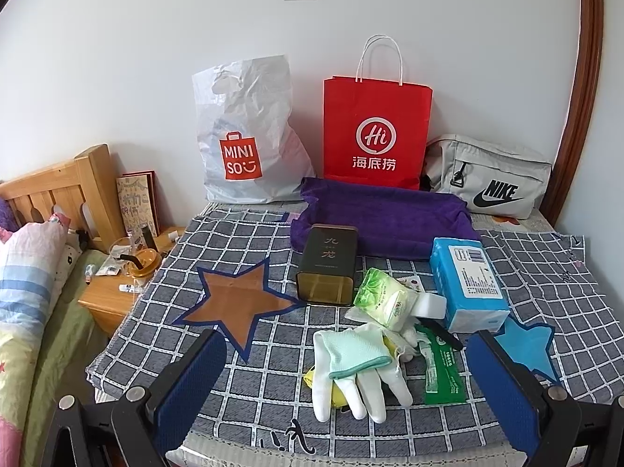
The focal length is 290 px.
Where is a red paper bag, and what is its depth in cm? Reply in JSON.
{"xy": [375, 131], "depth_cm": 57.6}
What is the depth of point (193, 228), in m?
0.533
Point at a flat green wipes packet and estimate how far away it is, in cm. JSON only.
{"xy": [441, 370], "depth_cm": 32.1}
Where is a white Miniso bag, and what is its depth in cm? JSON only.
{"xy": [244, 136], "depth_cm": 49.4}
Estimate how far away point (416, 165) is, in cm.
62.1
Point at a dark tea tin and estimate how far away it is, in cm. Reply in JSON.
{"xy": [327, 262], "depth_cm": 39.7}
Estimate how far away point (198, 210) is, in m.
0.831
